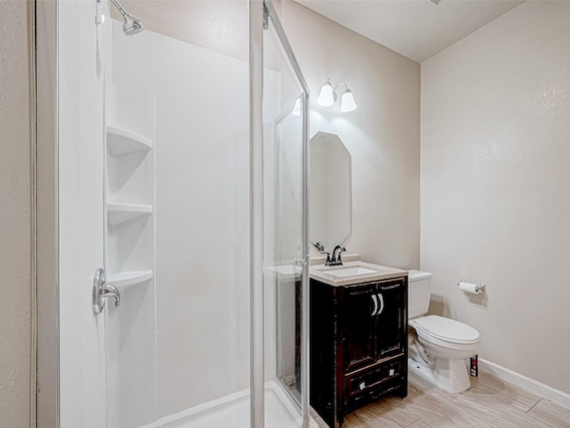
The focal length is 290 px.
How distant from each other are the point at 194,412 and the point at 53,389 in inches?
46.1

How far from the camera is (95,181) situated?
94cm

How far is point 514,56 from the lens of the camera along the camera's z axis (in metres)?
1.93

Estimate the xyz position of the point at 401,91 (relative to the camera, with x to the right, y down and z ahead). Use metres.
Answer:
(1.03, -1.08, 2.48)

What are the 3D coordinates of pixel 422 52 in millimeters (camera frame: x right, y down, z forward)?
(1205, -1412, 2448)

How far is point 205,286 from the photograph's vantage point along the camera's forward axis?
1.54 meters

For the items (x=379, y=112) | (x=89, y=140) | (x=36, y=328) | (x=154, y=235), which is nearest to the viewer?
(x=36, y=328)

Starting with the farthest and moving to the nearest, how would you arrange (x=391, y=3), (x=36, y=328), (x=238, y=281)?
1. (x=391, y=3)
2. (x=238, y=281)
3. (x=36, y=328)

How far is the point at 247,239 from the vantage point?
170cm

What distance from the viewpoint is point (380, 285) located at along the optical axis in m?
1.72

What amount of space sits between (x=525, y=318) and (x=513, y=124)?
1340mm

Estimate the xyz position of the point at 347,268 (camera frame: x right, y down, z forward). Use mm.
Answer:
(449, 389, 2030)

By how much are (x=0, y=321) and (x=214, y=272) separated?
1163mm

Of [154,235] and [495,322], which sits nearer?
[154,235]

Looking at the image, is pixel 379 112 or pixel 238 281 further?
pixel 379 112

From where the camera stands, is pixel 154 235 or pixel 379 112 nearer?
pixel 154 235

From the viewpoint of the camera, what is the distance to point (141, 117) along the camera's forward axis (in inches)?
53.1

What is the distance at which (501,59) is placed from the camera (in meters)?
2.01

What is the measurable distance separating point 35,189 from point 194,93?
1.17 meters

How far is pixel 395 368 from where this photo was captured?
5.80ft

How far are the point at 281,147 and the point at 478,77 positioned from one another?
5.89ft

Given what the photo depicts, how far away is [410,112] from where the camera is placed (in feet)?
8.31

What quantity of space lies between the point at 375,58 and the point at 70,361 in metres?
2.64
